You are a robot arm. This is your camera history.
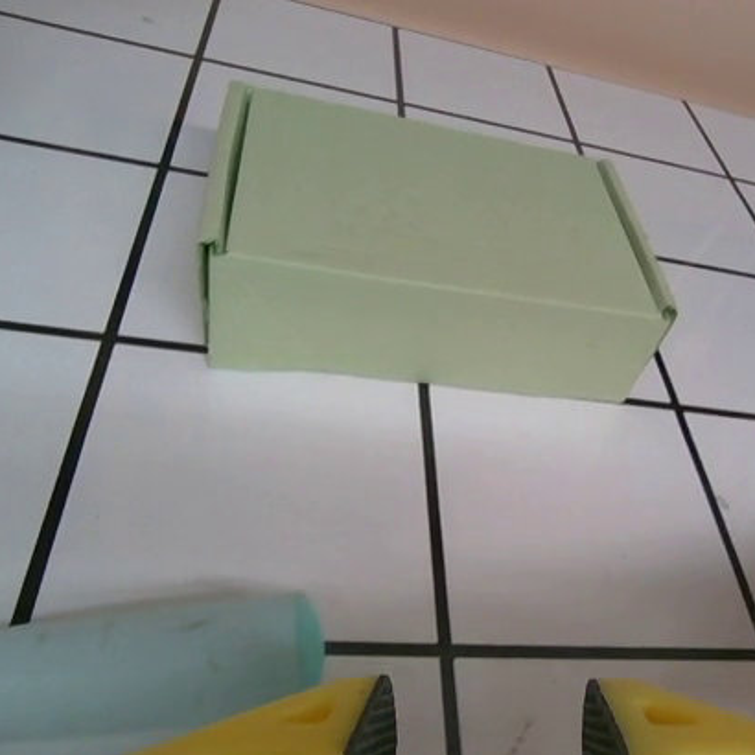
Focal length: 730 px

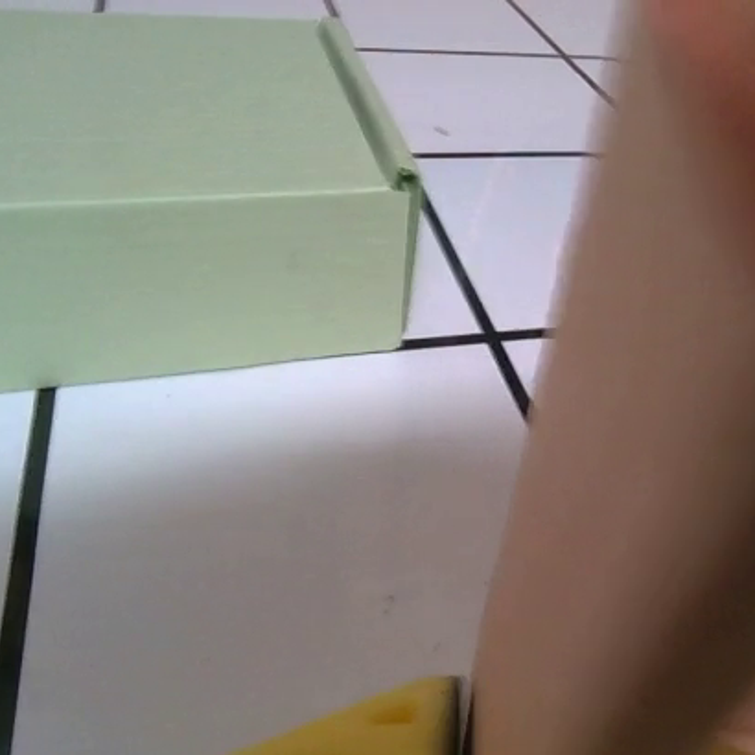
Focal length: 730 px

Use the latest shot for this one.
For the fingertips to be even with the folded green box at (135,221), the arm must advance 6.9 centimetres.
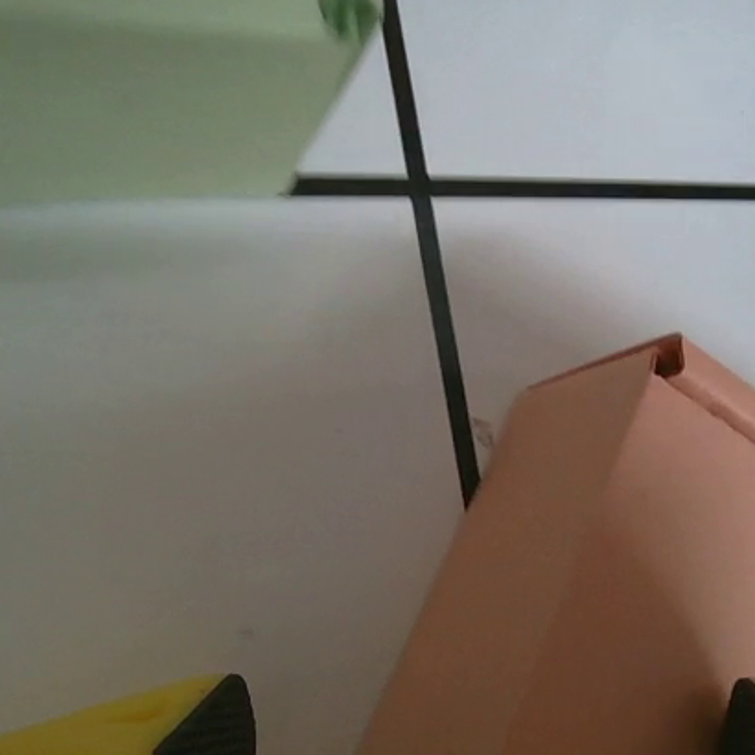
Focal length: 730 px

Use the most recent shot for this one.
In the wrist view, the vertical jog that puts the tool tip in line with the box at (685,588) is 1.3 centimetres up.
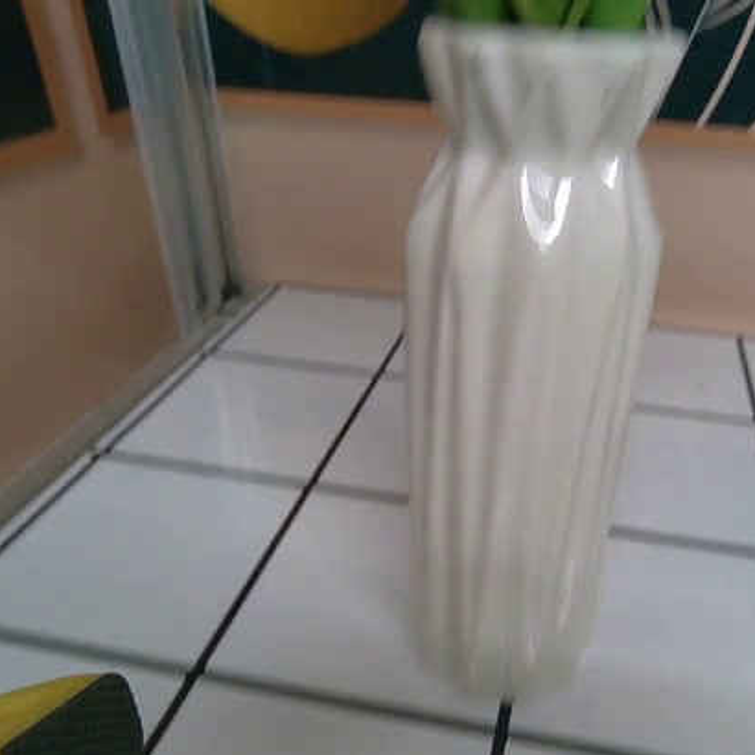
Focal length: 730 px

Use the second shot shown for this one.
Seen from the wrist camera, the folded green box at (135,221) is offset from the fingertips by 6.5 centimetres left.
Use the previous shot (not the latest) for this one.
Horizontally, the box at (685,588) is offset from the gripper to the right.
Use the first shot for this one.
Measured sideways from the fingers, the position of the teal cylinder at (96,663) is 8.6 centimetres left.
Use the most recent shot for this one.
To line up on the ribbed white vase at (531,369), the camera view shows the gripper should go up.
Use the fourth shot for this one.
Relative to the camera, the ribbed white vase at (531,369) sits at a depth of 15.8 centimetres.
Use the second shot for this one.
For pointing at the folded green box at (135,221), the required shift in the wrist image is up.
